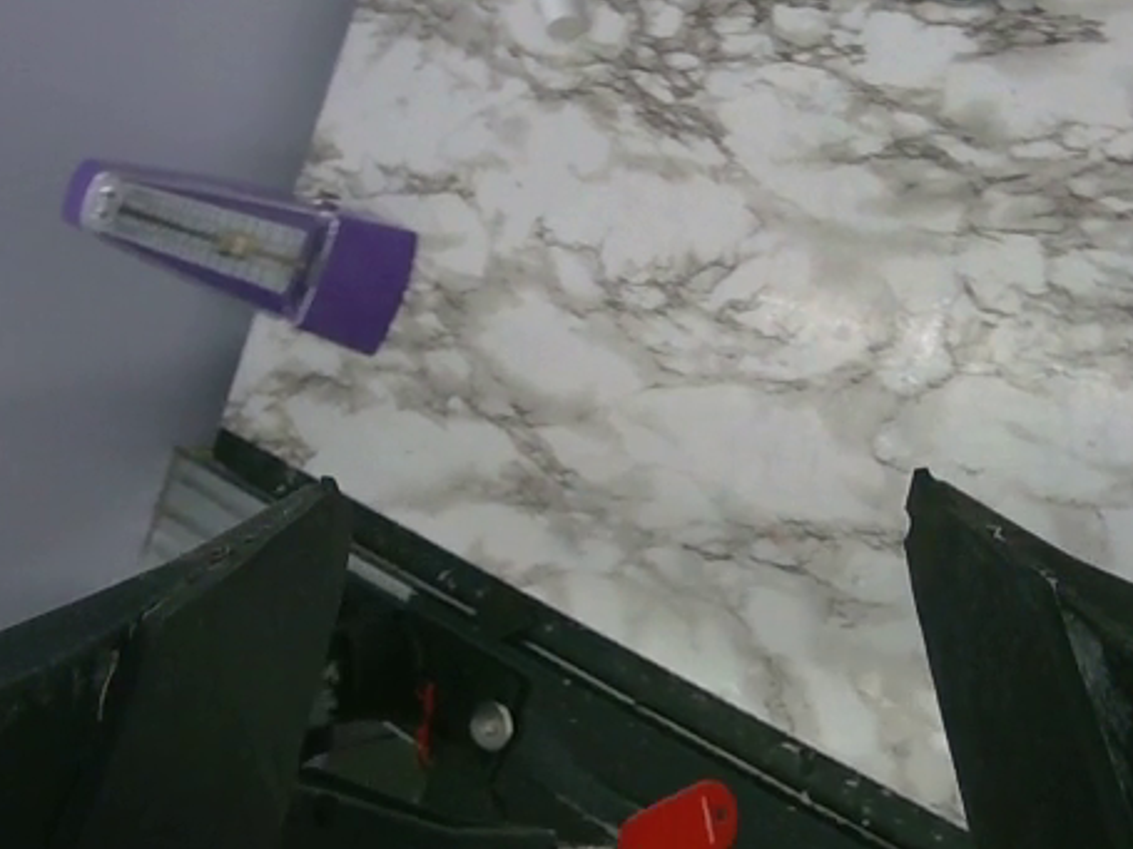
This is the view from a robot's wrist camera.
**What is the longest dimension of the purple metronome at column 327, row 270 in cm? Leave out the unit.**
20.9

**Hey, how wide's the purple metronome at column 327, row 270 in cm? Leave out the unit.**
6.5

**what depth is the red tag at column 683, row 832 at
[cm] Leave out the unit.**
29.3

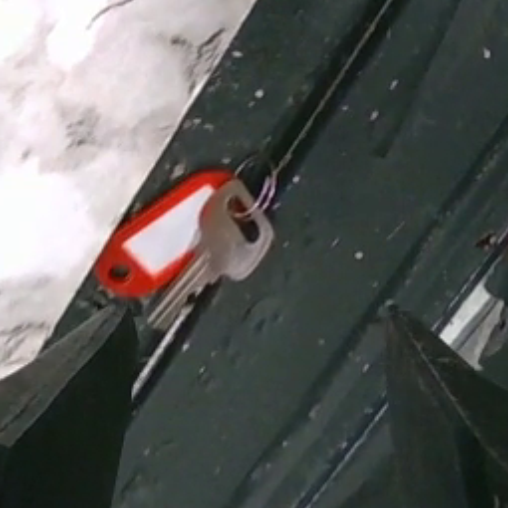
**What is the longest dimension of the red tag at column 146, row 254 in cm? Leave out the unit.**
4.6

**Hey, how wide's the red tag at column 146, row 254 in cm? Leave out the unit.**
1.8

**what depth is the thin silver key at column 236, row 234 at
[cm] Leave out the unit.**
20.3

